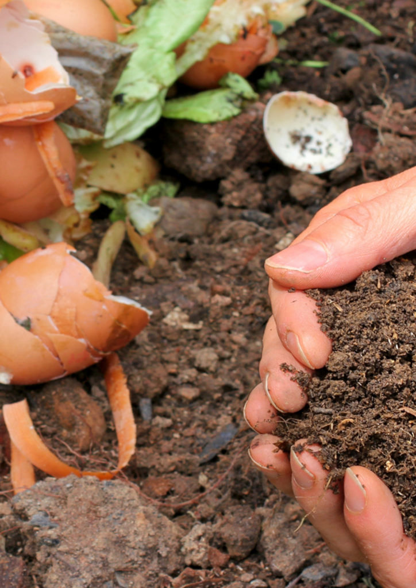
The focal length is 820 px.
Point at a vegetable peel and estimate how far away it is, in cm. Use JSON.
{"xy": [50, 461], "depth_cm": 28.1}
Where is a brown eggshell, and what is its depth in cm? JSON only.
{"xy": [229, 59], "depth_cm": 38.9}
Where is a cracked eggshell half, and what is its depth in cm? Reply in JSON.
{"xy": [307, 131], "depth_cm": 39.7}
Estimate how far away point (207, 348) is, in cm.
32.6
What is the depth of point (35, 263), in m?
0.297
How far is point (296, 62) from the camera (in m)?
0.435
